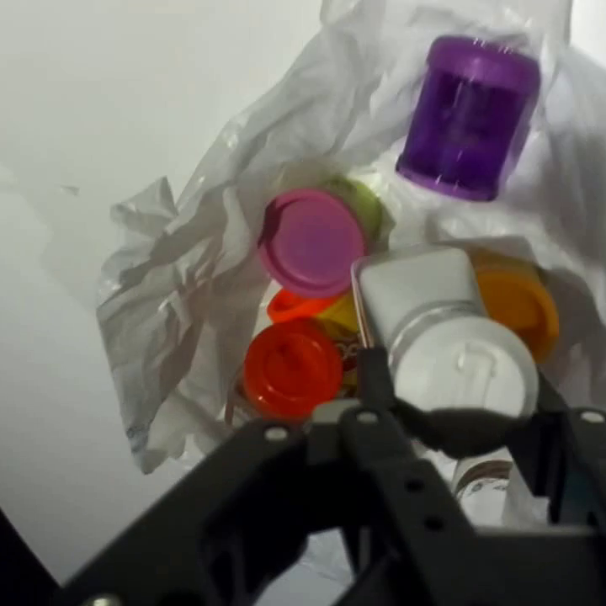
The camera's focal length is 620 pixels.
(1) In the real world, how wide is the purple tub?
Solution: Approximately 48 mm.
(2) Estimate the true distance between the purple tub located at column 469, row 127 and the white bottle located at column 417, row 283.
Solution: Just about 100 mm.
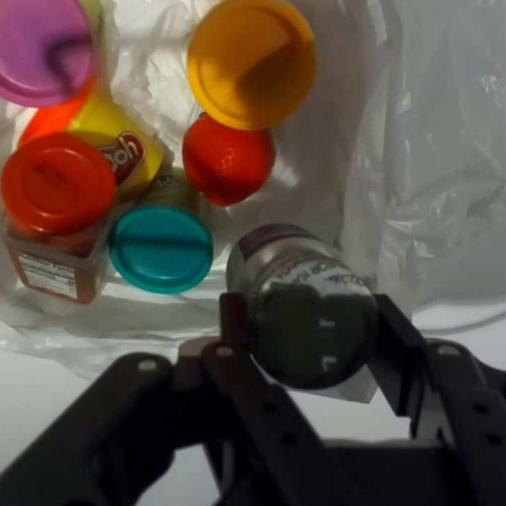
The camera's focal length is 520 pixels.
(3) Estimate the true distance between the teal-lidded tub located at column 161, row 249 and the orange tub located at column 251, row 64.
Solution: Just about 92 mm.
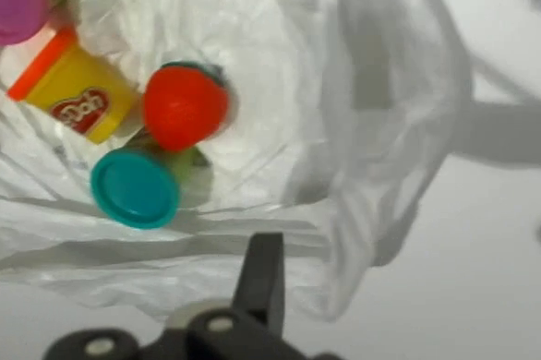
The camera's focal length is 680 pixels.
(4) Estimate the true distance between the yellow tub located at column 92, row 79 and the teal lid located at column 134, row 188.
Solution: Just about 64 mm.
